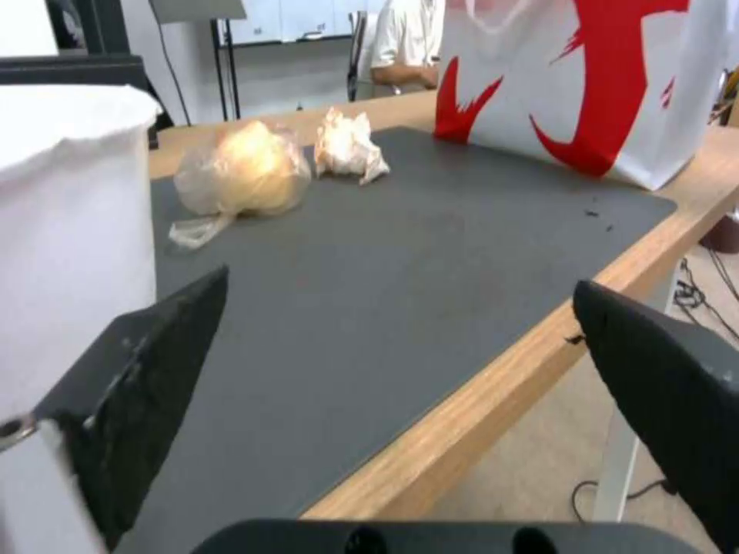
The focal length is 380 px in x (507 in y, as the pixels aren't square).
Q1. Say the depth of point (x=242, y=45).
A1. 255.6 centimetres

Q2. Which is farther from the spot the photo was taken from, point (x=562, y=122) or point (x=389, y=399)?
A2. point (x=562, y=122)

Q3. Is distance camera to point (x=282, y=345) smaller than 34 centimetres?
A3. yes

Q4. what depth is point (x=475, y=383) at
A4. 18.4 centimetres

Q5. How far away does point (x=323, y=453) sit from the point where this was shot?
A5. 15.4 centimetres

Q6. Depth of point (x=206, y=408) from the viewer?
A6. 17.1 centimetres

